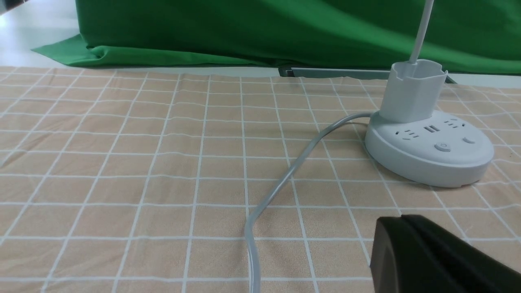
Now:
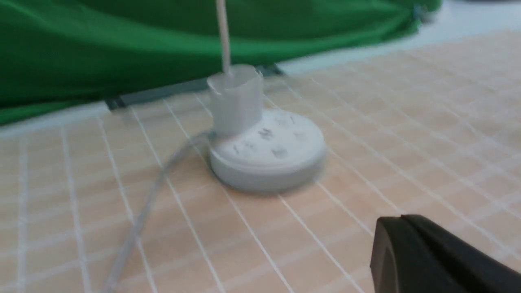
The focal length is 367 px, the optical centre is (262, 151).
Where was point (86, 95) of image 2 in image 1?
[265, 60]
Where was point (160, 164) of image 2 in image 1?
[318, 129]
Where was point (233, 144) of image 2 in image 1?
[396, 130]
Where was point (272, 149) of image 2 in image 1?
[435, 145]
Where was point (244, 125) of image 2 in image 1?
[412, 113]
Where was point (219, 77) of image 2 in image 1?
[404, 64]
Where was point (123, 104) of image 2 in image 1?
[293, 74]
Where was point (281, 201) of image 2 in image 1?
[432, 191]
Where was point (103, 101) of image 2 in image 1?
[276, 68]
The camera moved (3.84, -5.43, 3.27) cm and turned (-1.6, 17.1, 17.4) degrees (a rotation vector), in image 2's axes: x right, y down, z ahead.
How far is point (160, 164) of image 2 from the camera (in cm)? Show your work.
In image 1: (318, 129)
Lens distortion: small
Corrected for the turn = (318, 129) rotated by (1.6, -17.1, -17.4) degrees = (199, 120)
Shift in y = 120 - 164 = -44 px
Pixels from centre = 120 - 151 = -31 px
Depth = (focal length * move down - pixels from centre * move ahead) / shift = (367 * (-5.43) - (-31) * 3.27) / (-44) = (-1992.81 - (-101.37)) / (-44) = -1891.44 / (-44) = 43.0 cm
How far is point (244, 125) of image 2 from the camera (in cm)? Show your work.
In image 1: (412, 113)
Lens distortion: small
Corrected for the turn = (412, 113) rotated by (1.6, -17.1, -17.4) degrees = (279, 81)
Shift in y = 81 - 125 = -44 px
Pixels from centre = 81 - 151 = -70 px
Depth = (focal length * move down - pixels from centre * move ahead) / shift = (367 * (-5.43) - (-70) * 3.27) / (-44) = (-1992.81 - (-228.9)) / (-44) = -1763.91 / (-44) = 40.1 cm
